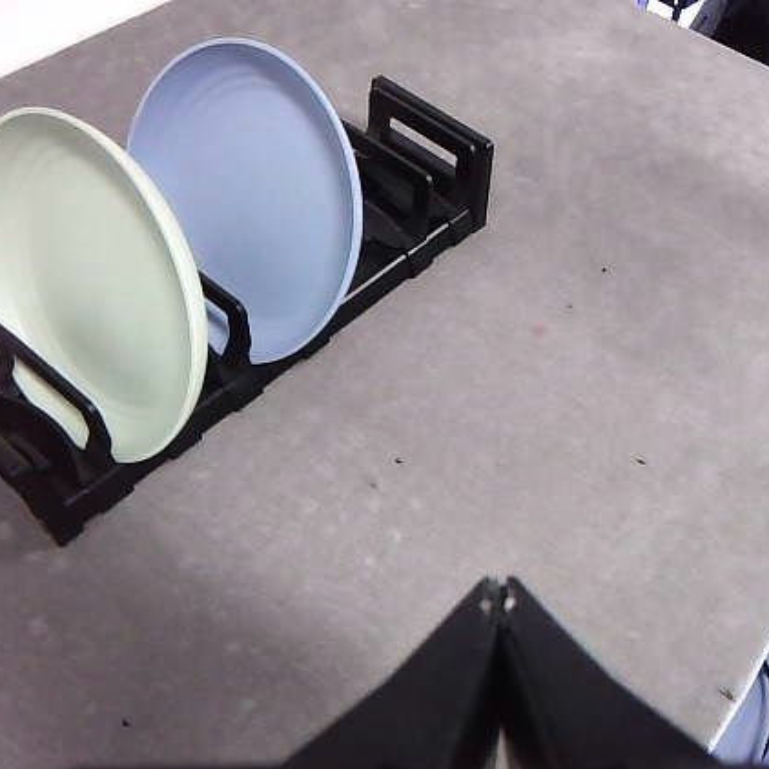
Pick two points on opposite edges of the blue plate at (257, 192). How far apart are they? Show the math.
Physical size ≈ 18.4 cm
Edge pixels: (185, 50), (336, 310)
Apparent size = √((336 − 185)² + (310 − 50)²) = 301 px
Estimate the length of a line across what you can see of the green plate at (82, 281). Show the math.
Physical size ≈ 20.1 cm
Edge pixels: (27, 108), (145, 460)
Apparent size = √((145 − 27)² + (460 − 108)²) = 371 px
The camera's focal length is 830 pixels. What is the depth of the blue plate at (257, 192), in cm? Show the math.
Depth = focal length × physical size / apparent size = 830 × 18.4 / 301 = 50.7 cm
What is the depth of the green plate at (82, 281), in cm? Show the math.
Depth = focal length × physical size / apparent size = 830 × 20.1 / 371 = 45.0 cm
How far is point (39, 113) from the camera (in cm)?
44.8
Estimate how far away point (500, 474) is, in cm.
54.5
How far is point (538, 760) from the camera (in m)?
0.090
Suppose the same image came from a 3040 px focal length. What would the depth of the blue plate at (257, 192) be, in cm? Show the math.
Depth = focal length × physical size / apparent size = 3040 × 18.4 / 301 = 185.8 cm
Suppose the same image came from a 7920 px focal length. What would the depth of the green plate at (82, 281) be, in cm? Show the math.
Depth = focal length × physical size / apparent size = 7920 × 20.1 / 371 = 429.1 cm
